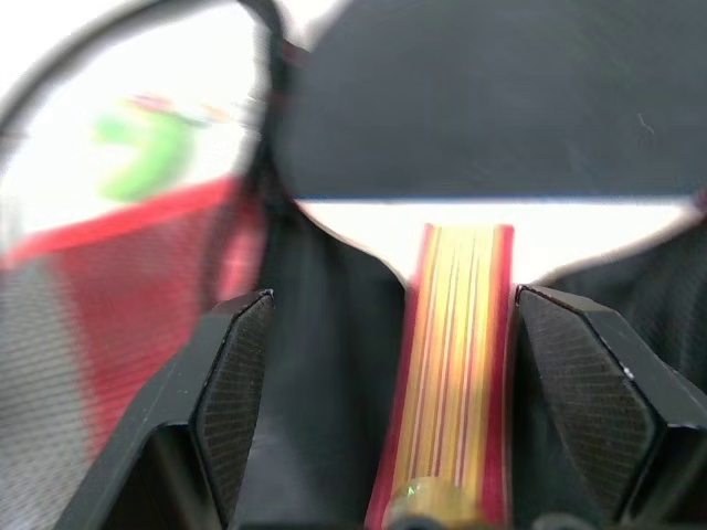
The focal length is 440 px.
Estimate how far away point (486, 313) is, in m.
0.118
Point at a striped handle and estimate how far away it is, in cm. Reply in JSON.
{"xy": [447, 435], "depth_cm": 10.6}
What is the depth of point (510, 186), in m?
0.142
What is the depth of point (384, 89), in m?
0.178
